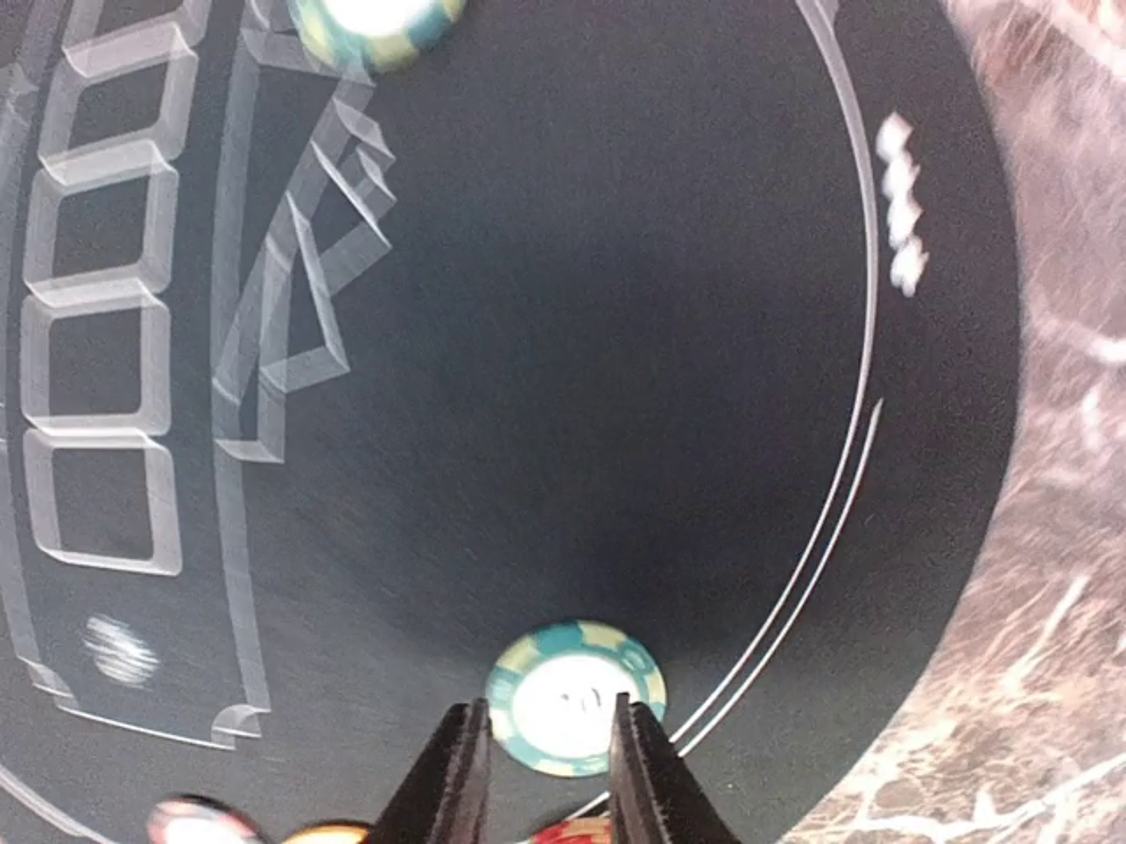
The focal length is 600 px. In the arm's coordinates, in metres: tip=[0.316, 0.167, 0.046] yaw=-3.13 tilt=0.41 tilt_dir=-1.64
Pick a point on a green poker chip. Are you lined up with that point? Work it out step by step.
Green poker chip: at (553, 686)
Spot straight below the gripper: (545, 654)
Error right in the picture ≈ 0.002 m
Error up in the picture ≈ -0.008 m
Picture right, in the arm's axes = (cos(yaw), sin(yaw)) = (cos(-3.13), sin(-3.13)) = (-1.000, -0.012)
Picture up, in the arm's axes = (-sin(yaw), cos(yaw)) = (0.012, -1.000)
Move = error right * picture right + error up * picture up = 0.002 * (-1.000, -0.012) + (-0.008) * (0.012, -1.000) = (-0.002, 0.008) m
Target = tip + move = (0.316, 0.167) + (-0.002, 0.008) = (0.314, 0.175) m
Length of the move = sqrt((-0.002)^2 + 0.008^2) = 0.008 m
Lined up (within 0.02 m)? 0.008 < 0.02, so yes
